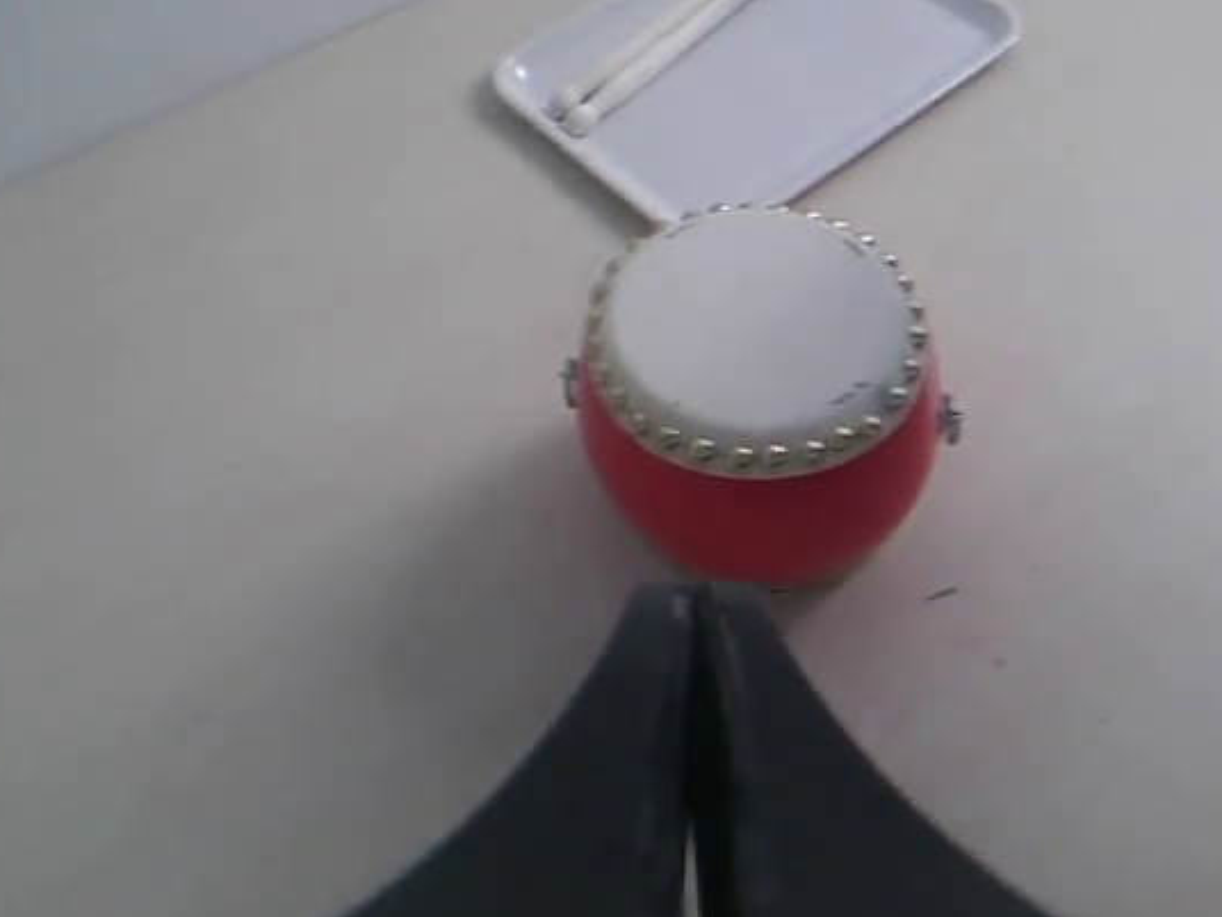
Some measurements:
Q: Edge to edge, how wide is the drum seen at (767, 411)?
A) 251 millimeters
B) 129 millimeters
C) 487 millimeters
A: B) 129 millimeters
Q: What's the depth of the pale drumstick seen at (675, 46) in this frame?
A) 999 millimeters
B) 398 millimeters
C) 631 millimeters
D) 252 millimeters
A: C) 631 millimeters
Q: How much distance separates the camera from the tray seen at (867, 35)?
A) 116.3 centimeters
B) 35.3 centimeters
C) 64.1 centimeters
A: C) 64.1 centimeters
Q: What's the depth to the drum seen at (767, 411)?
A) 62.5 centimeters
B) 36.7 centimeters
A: B) 36.7 centimeters
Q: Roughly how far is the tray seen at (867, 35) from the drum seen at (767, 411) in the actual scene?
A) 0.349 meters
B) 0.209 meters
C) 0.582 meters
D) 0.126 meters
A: A) 0.349 meters
